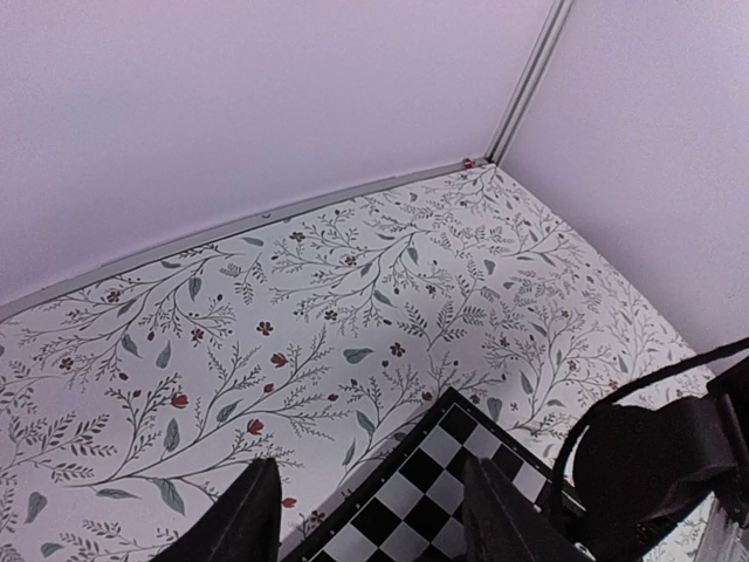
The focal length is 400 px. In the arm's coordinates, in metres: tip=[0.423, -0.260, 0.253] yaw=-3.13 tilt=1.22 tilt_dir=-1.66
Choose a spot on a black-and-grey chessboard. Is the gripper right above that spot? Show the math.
Black-and-grey chessboard: at (402, 518)
Going straight down, the gripper lands at: (296, 545)
Gap right in the image ≈ 0.085 m
Gap up in the image ≈ 0.028 m
Image right, in the arm's axes = (cos(yaw), sin(yaw)) = (cos(-3.13), sin(-3.13)) = (-1.000, -0.012)
Image up, in the arm's axes = (-sin(yaw), cos(yaw)) = (0.012, -1.000)
Move = gap right * image right + gap up * image up = 0.085 * (-1.000, -0.012) + 0.028 * (0.012, -1.000) = (-0.085, -0.029) m
Target = tip + move = (0.423, -0.260) + (-0.085, -0.029) = (0.338, -0.289) m
Distance to move = sqrt((-0.085)^2 + (-0.029)^2) = 0.090 m
Lined up (within 0.02 m)? 0.090 >= 0.02, so no
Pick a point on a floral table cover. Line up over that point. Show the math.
Floral table cover: at (295, 340)
Going straight down, the gripper lands at: (296, 545)
Gap right in the image ≈ -0.018 m
Gap up in the image ≈ 0.203 m
Image right, in the arm's axes = (cos(yaw), sin(yaw)) = (cos(-3.13), sin(-3.13)) = (-1.000, -0.012)
Image up, in the arm's axes = (-sin(yaw), cos(yaw)) = (0.012, -1.000)
Move = gap right * image right + gap up * image up = -0.018 * (-1.000, -0.012) + 0.203 * (0.012, -1.000) = (0.020, -0.203) m
Target = tip + move = (0.423, -0.260) + (0.020, -0.203) = (0.443, -0.463) m
Distance to move = sqrt(0.020^2 + (-0.203)^2) = 0.204 m
Already lined up (within 0.02 m)? 0.204 >= 0.02, so no
